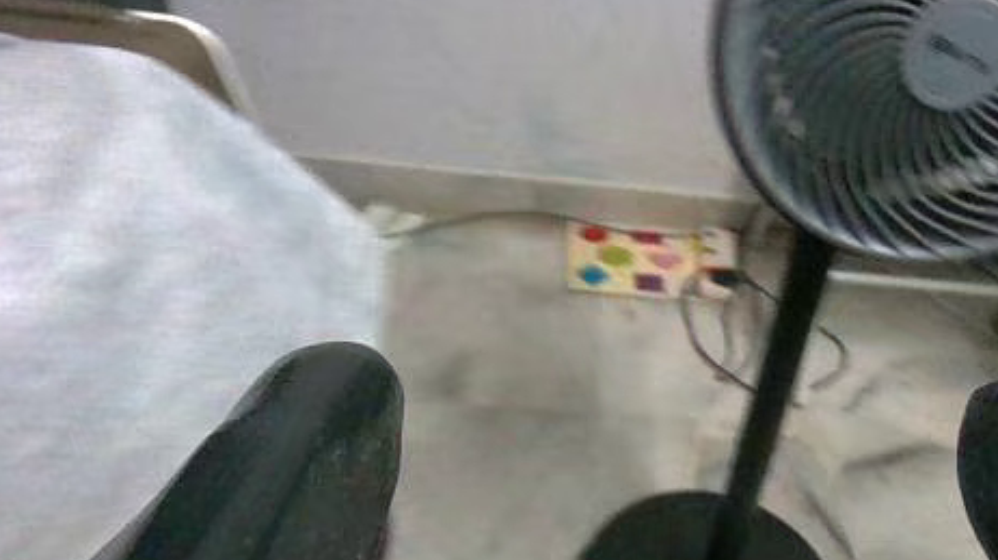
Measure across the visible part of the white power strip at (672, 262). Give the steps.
Physical size: about 27.1 cm
Endpoints: (567, 257), (733, 265)
Size in pixels = sqrt((733 - 567)^2 + (265 - 257)^2) = 166 px
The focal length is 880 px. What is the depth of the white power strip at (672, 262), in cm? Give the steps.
Depth = focal length * physical size / size in pixels = 880 * 27.1 / 166 = 143.7 cm
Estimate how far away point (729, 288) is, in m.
1.386
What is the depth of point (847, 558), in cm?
103.2
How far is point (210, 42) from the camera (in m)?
0.299
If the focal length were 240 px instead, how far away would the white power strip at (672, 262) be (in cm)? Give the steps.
Depth = focal length * physical size / size in pixels = 240 * 27.1 / 166 = 39.2 cm
